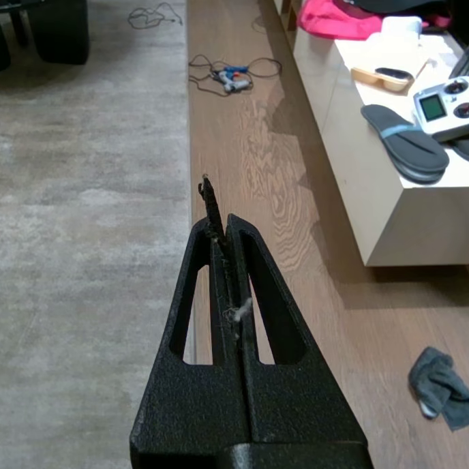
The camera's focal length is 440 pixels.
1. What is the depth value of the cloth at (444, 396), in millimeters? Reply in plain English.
The cloth at (444, 396) sits 1052 mm from the camera.
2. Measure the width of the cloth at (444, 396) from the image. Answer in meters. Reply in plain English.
The estimated width of the cloth at (444, 396) is 0.114 m.
